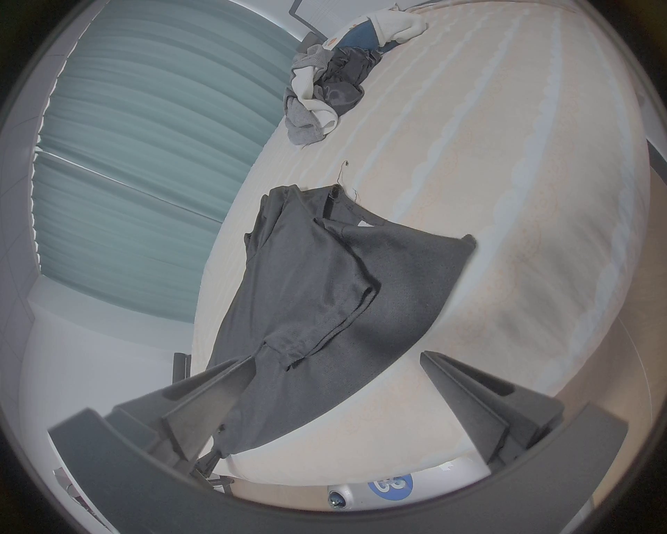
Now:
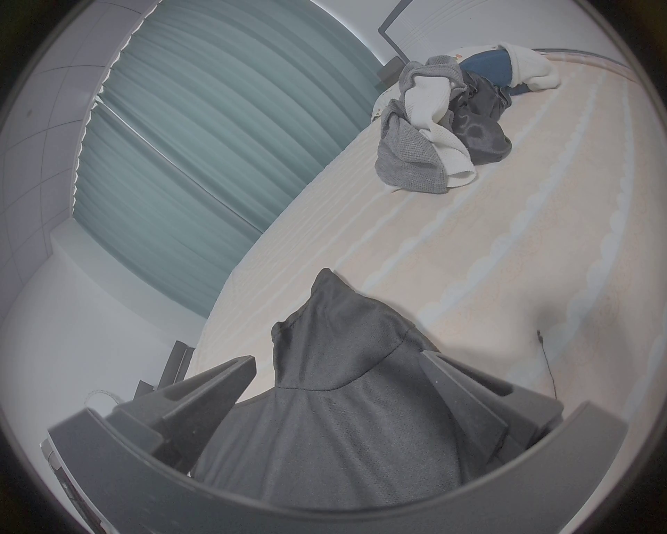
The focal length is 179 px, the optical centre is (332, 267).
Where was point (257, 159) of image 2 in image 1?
[200, 156]
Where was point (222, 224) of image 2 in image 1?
[184, 225]
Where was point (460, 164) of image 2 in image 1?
[328, 118]
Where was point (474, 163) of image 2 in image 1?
[338, 114]
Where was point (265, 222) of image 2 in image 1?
[222, 212]
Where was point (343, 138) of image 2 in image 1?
[275, 116]
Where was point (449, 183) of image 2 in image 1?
[324, 131]
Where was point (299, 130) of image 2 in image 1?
[234, 119]
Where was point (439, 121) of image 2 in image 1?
[311, 96]
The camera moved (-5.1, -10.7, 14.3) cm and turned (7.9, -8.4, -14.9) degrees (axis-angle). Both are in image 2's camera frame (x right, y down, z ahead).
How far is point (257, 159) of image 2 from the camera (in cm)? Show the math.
Same point in image 1: (200, 156)
Lens distortion: too large to triangulate
Depth by eye ≈ 117.4 cm
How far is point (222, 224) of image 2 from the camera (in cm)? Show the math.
Same point in image 1: (184, 225)
Lens distortion: too large to triangulate
Depth by eye ≈ 144.0 cm
